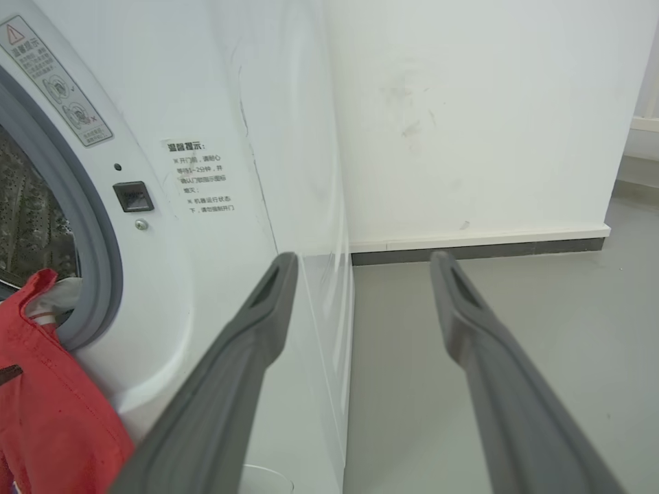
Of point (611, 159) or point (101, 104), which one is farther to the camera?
point (611, 159)

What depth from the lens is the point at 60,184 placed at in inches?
9.93

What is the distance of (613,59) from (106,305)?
3.212 feet

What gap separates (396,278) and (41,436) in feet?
2.417

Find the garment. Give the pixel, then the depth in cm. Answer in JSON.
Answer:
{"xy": [53, 412], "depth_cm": 32.8}

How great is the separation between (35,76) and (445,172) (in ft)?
2.500

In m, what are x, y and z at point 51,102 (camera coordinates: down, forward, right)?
(-0.093, 0.223, -0.177)

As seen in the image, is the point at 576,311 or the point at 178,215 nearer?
the point at 178,215

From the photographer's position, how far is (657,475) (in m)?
0.427

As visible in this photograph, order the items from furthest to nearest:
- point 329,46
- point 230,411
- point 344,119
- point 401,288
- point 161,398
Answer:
point 401,288 > point 344,119 > point 329,46 > point 161,398 > point 230,411

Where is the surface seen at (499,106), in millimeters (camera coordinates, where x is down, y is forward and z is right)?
(-316, 721, 380)

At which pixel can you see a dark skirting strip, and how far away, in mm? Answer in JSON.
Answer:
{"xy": [478, 250], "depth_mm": 898}

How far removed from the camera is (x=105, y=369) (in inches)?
14.65

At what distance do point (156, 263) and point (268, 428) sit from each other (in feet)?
0.705

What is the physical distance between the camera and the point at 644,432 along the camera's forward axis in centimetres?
47.9

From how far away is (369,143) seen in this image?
802mm

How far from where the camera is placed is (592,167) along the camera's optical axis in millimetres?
760

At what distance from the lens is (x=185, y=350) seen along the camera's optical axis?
1.020 feet

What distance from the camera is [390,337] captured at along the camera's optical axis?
73.5 cm
